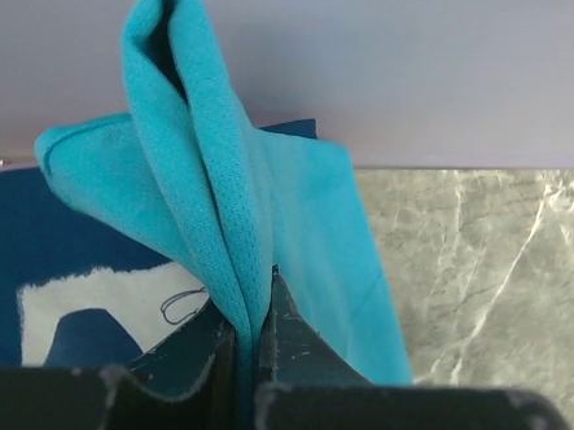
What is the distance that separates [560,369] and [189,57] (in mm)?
368

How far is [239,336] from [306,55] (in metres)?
0.187

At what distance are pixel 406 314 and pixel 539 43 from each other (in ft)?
0.646

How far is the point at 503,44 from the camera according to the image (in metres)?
0.248

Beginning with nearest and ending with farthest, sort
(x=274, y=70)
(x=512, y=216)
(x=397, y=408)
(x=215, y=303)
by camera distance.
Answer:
(x=397, y=408) < (x=215, y=303) < (x=274, y=70) < (x=512, y=216)

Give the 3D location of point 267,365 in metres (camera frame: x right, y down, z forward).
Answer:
(-0.003, 0.024, 0.081)

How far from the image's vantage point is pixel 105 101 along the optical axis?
0.287m

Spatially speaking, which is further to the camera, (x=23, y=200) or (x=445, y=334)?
(x=445, y=334)

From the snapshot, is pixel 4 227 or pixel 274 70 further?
pixel 4 227

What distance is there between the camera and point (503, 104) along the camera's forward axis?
1.015 feet

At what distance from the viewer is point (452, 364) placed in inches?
14.11

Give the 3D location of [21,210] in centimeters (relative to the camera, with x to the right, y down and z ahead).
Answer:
(-15.5, -0.3, 29.1)

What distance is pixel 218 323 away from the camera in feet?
0.333

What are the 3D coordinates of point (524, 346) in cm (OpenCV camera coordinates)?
(17.3, 9.6, 36.8)

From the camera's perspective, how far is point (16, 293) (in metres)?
0.274

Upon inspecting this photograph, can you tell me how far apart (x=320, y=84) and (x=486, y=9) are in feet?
0.300

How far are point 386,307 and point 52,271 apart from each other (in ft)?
0.633

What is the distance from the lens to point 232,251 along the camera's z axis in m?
0.110

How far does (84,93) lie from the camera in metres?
0.278

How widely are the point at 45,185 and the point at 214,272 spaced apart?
0.757 ft

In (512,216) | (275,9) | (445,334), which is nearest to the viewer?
(275,9)

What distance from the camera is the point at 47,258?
0.926ft
